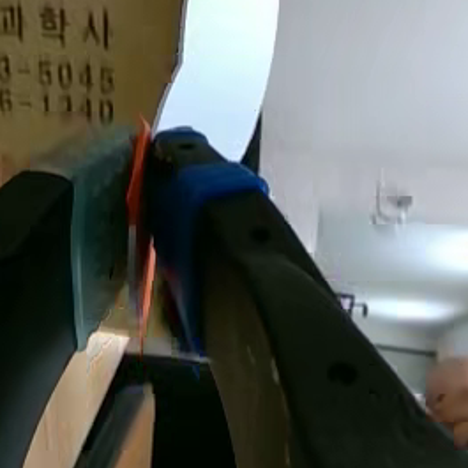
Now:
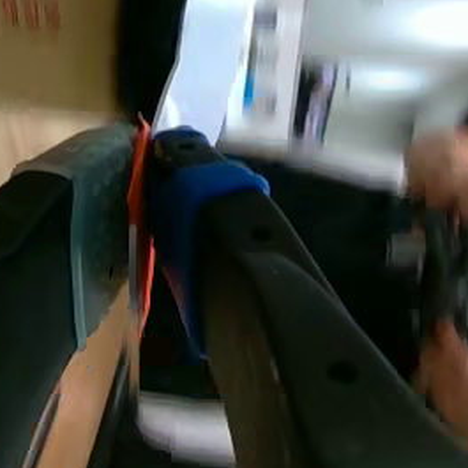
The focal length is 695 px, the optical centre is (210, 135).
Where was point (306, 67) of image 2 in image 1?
hidden
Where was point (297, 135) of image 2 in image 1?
hidden
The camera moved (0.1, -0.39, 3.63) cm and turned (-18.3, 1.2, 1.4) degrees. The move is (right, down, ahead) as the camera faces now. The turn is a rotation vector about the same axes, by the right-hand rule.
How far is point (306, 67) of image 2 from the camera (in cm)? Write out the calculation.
Match in image 1: hidden, so can't triangulate
Depth by eye: about 285.7 cm
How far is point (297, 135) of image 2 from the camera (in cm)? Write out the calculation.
Match in image 1: hidden, so can't triangulate
Depth by eye: about 284.3 cm
